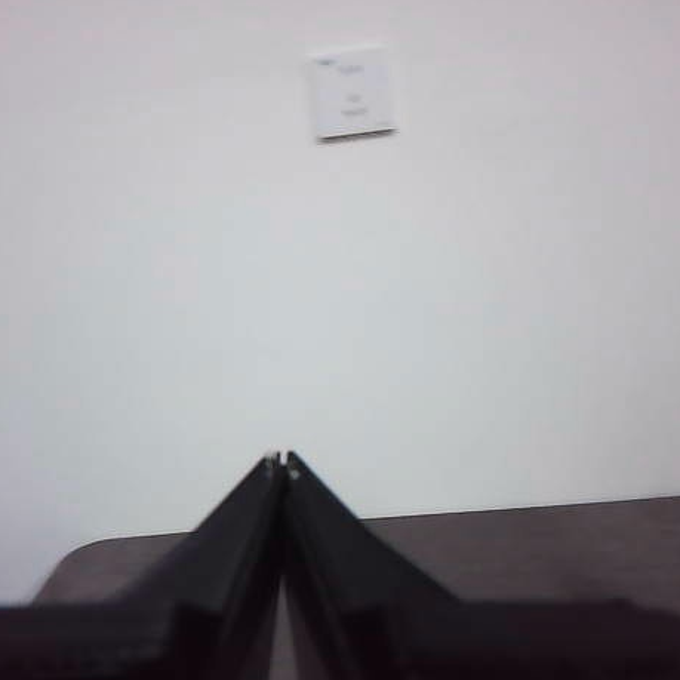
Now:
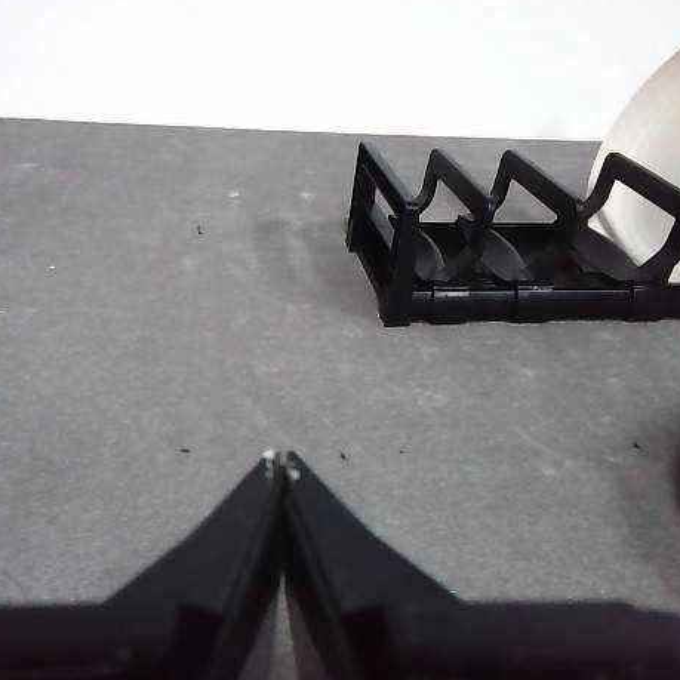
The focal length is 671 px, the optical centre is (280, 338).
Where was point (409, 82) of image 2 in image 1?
[511, 465]
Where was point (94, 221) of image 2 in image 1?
hidden
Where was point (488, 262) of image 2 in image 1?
out of view
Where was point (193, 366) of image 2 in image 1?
out of view
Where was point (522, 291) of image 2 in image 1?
out of view
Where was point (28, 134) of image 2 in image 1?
hidden
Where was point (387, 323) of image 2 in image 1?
out of view
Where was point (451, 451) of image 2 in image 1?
out of view
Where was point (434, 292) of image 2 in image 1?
out of view
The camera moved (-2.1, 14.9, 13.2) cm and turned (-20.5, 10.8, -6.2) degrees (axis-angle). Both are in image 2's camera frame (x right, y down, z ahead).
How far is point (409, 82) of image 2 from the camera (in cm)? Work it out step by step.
In image 1: (511, 465)
Lens distortion: small
Without the rotation = (511, 465) rotated by (20.5, -10.8, 6.2) degrees = (373, 238)
Shift in y = 238 - 82 = 156 px
Pixels from centre = 238 - 338 = -100 px
Depth = (focal length · move down - pixels from centre · move ahead) / shift = (671 · 14.9 - (-100) · 13.2) / 156 = (9997.9 - (-1320)) / 156 = 11317.9 / 156 = 72.6 cm
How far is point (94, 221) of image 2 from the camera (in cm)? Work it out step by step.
In image 1: hidden, so can't triangulate
Estimated depth ≈ 50.6 cm
